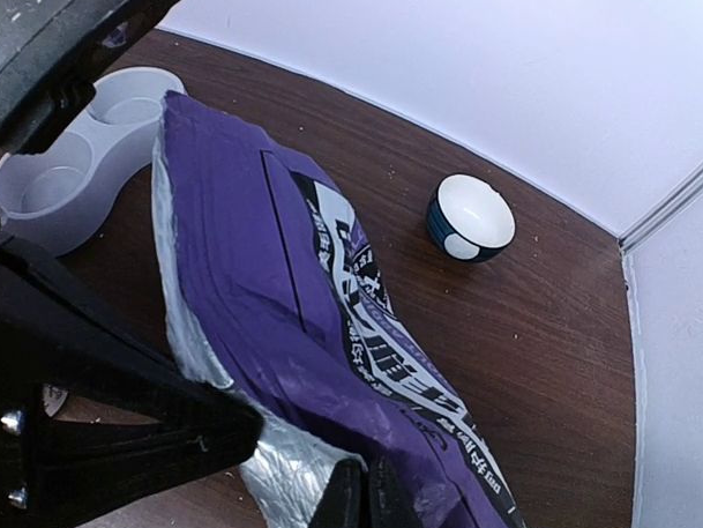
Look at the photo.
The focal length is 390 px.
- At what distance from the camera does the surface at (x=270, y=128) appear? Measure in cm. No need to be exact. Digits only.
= 51
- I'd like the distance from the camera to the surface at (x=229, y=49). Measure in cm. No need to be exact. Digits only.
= 60
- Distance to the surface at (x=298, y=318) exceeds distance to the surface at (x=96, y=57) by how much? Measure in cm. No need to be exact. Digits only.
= 7
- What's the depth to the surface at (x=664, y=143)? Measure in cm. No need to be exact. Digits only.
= 50
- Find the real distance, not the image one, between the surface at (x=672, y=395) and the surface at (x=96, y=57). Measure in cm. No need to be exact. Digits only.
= 71
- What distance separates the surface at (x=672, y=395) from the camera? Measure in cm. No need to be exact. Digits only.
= 44
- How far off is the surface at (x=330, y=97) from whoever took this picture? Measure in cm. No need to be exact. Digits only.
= 59
